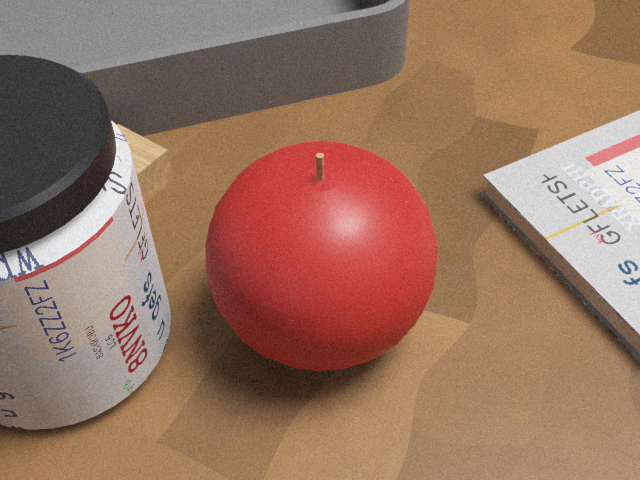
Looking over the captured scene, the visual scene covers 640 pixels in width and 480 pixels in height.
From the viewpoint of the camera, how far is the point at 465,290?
321mm

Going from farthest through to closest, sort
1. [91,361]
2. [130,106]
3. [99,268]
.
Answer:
[130,106] → [91,361] → [99,268]

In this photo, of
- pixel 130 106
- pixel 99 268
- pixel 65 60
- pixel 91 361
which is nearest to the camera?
pixel 99 268

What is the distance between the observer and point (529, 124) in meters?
0.388

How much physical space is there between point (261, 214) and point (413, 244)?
0.164 ft

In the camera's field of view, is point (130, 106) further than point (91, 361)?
Yes

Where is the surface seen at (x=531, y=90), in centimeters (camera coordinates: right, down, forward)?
(10.8, -7.6, 40.6)

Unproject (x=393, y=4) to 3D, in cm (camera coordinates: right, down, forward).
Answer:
(3.5, -11.3, 38.4)

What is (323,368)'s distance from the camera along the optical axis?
27.0 cm

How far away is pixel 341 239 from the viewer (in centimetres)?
24.6

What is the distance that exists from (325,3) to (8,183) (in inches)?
11.18

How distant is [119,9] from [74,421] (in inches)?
10.44

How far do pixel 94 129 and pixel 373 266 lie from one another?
0.093 metres

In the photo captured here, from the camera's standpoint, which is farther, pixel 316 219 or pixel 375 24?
pixel 375 24

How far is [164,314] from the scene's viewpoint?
0.293 metres

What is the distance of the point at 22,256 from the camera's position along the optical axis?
0.218 meters

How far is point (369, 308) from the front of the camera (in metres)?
0.250

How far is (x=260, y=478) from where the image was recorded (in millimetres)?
269

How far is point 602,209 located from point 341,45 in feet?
0.474

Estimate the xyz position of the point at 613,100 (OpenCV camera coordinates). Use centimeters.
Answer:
(14.7, -7.0, 40.0)

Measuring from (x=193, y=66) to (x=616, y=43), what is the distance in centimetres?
23.0

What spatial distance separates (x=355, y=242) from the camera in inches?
9.70

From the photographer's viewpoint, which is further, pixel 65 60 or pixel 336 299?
pixel 65 60
